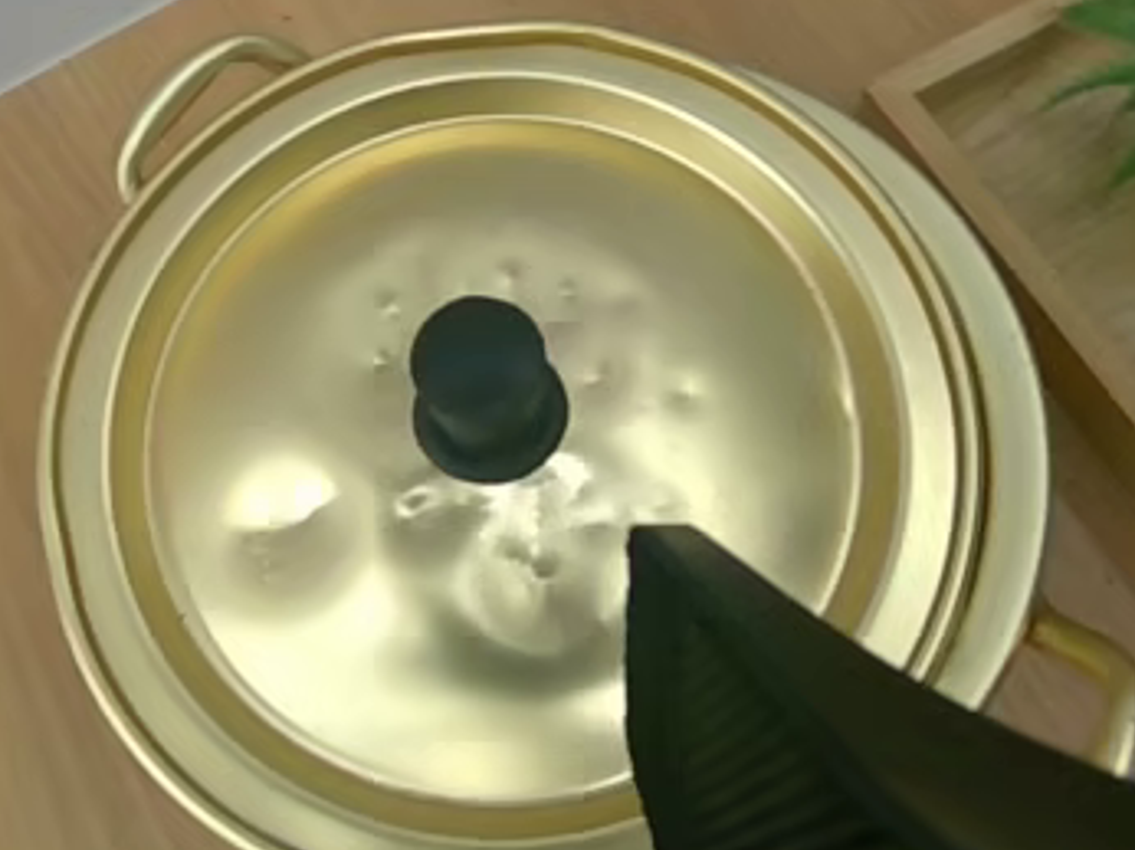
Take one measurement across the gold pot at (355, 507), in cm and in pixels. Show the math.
Actual size ≈ 17.9 cm
Edges: (56, 578), (1016, 321)
Size in the image = √((1016 − 56)² + (578 − 321)²) = 994 px
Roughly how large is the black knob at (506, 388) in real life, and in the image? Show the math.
Actual size ≈ 2.5 cm
Edges: (414, 388), (562, 388)
Size in the image = 562 − 414 = 148 px
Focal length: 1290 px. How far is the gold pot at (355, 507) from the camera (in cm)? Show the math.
Depth = focal length × actual size ÷ size in the image = 1290 × 17.9 ÷ 994 = 23.2 cm
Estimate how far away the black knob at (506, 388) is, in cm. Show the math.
Depth = focal length × actual size ÷ size in the image = 1290 × 2.5 ÷ 148 = 21.8 cm
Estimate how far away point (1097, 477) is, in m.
0.276
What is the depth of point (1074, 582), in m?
0.269
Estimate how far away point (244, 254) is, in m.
0.259
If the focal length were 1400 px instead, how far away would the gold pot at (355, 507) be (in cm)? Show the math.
Depth = focal length × actual size ÷ size in the image = 1400 × 17.9 ÷ 994 = 25.2 cm
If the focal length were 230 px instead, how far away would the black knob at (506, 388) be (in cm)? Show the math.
Depth = focal length × actual size ÷ size in the image = 230 × 2.5 ÷ 148 = 3.9 cm
